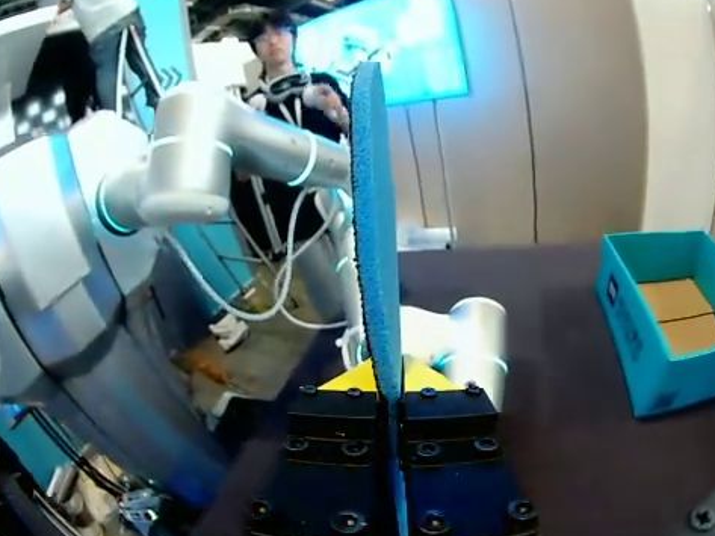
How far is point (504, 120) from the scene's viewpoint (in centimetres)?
154.2

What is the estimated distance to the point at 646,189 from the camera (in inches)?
41.30

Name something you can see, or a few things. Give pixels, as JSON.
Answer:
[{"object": "insole", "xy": [372, 200]}]

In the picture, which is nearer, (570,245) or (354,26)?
(570,245)

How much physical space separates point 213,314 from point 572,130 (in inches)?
111.55

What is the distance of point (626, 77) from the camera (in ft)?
2.856

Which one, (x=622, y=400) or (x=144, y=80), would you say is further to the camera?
(x=144, y=80)

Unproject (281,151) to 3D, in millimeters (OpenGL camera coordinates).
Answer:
(-121, 179, -465)

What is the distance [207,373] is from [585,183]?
252.0 centimetres

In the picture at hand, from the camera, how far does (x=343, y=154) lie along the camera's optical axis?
0.589 meters

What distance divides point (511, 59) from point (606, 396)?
67.20 inches

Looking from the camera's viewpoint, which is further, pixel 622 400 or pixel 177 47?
pixel 177 47

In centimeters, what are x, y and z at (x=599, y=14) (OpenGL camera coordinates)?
(110.8, 118.4, -79.1)

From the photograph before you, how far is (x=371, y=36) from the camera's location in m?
1.351

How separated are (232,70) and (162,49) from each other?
1017 millimetres

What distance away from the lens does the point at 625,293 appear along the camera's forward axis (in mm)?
413

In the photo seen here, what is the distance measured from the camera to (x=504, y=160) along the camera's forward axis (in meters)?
1.679

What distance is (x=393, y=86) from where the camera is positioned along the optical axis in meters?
1.461
